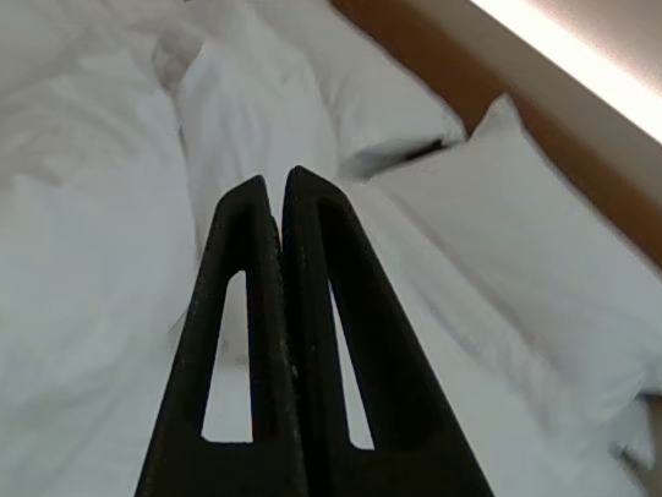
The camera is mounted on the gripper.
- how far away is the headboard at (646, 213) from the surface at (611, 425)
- 0.54 metres.
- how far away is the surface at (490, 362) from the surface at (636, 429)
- 0.38 metres.
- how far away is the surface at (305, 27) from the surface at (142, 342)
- 1.48 metres.
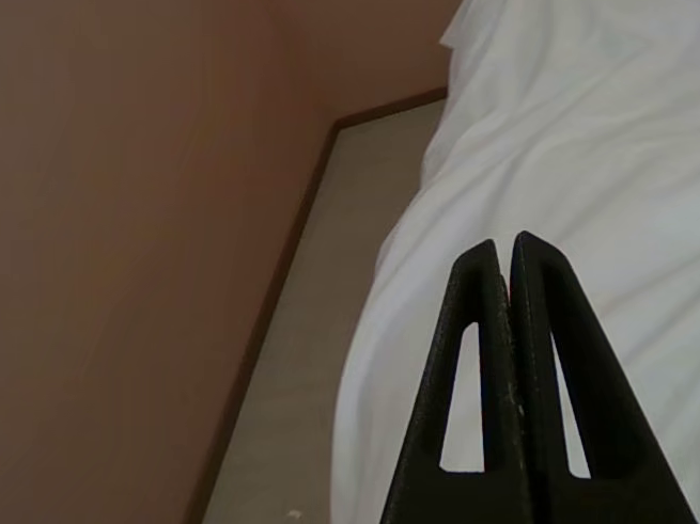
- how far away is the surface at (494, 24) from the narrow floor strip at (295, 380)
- 0.89 metres.
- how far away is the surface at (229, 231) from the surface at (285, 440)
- 0.55 metres.
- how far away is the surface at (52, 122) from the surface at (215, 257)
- 0.47 metres.
